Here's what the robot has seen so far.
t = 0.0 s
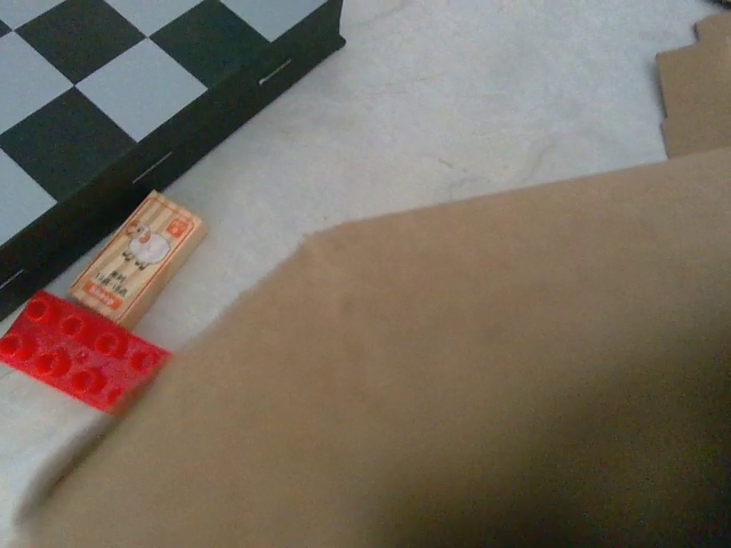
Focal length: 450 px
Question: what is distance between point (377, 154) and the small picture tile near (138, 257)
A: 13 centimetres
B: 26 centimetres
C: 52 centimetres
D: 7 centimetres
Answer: A

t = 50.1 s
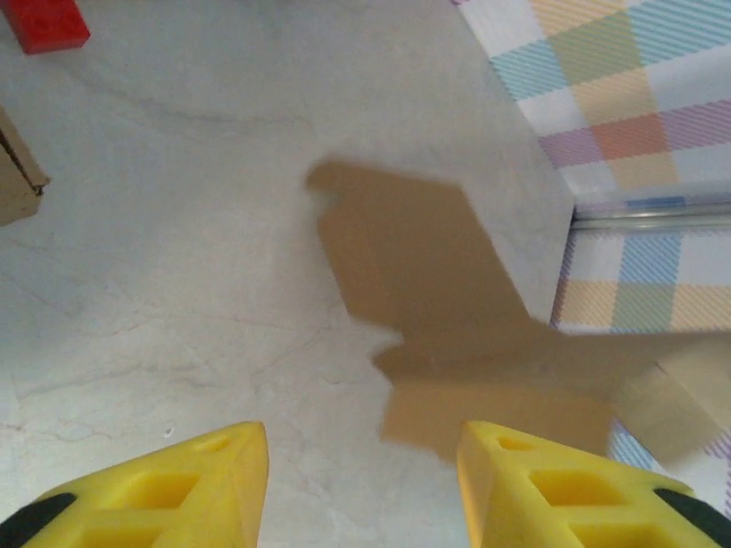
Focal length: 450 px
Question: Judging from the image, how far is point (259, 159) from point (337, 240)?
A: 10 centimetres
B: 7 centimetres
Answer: A

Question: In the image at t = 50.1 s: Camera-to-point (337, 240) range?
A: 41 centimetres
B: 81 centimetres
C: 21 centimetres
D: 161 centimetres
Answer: A

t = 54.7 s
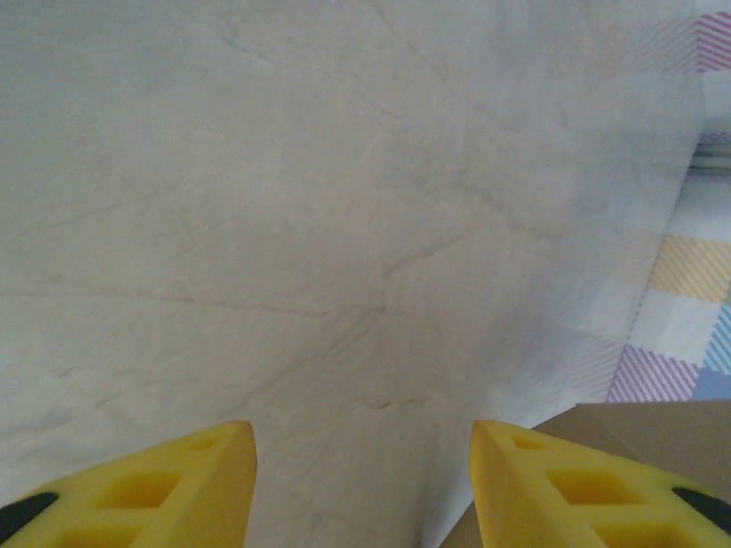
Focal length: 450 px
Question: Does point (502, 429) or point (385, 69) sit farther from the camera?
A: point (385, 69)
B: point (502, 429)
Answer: A

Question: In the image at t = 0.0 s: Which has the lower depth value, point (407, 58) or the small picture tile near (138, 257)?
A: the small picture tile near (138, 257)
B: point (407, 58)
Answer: A

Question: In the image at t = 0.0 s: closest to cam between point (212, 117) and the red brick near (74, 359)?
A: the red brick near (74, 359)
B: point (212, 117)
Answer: A

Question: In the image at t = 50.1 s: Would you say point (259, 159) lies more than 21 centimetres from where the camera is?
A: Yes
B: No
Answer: A

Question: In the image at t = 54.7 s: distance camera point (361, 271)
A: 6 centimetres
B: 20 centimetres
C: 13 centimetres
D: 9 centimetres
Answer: B

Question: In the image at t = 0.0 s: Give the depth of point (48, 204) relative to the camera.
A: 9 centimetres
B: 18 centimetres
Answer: B

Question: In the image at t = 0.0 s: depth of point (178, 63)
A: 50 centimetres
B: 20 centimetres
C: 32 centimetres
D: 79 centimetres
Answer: B

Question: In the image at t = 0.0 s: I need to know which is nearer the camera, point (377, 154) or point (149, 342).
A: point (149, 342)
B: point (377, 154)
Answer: A

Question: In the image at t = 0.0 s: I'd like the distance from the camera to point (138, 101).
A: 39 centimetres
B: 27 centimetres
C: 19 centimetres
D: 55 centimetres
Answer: C

